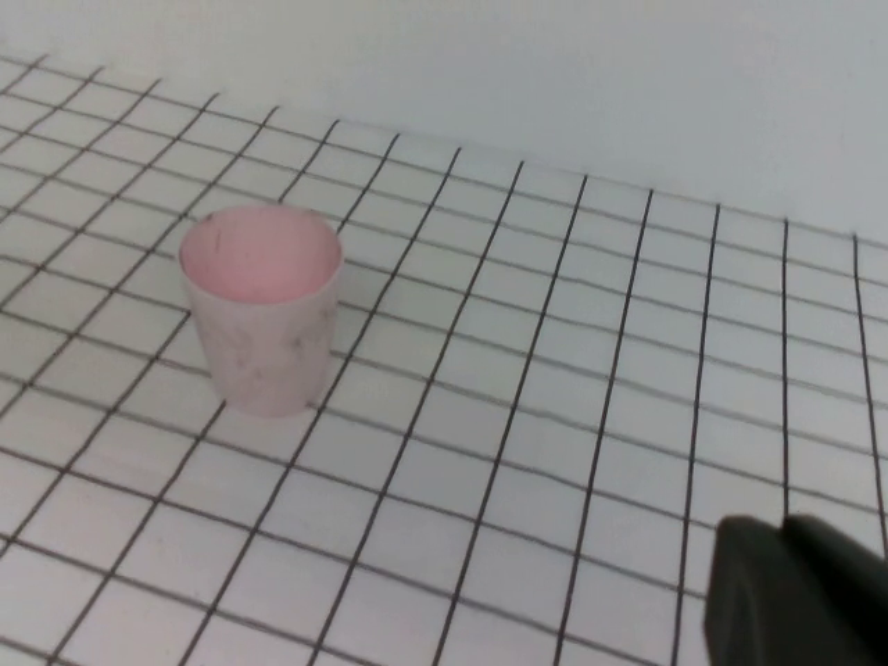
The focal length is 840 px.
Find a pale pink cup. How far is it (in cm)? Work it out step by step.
Pixel: (260, 264)
Edge pixels: (261, 206), (261, 415)
Apparent size = 415 - 206 = 209 px
Real size ≈ 10.4 cm
Depth = focal length · real size / apparent size = 840 · 10.4 / 209 = 41.8 cm
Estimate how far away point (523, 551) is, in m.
0.391
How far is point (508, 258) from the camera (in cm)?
53.6
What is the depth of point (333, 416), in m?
0.432
